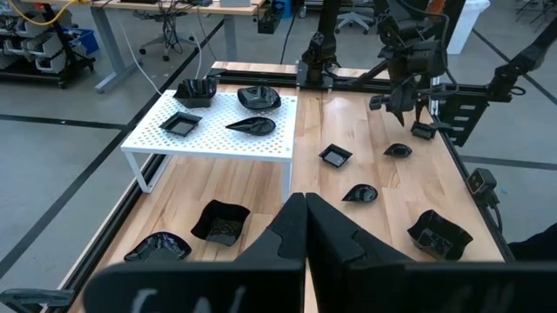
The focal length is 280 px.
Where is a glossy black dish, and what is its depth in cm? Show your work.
Location: (219, 225)
Edges: (201, 214), (241, 231)
Size in pixels = √((241 - 201)² + (231 - 214)²) = 43 px
Actual size ≈ 8.2 cm
Depth = focal length · actual size / size in pixels = 280 · 8.2 / 43 = 53.4 cm
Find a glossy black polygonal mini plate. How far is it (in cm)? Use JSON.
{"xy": [439, 237], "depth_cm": 50.6}
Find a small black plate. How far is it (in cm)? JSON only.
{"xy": [178, 125], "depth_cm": 54.8}
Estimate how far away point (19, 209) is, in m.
1.599
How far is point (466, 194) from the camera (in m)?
0.625
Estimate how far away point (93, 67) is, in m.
2.910
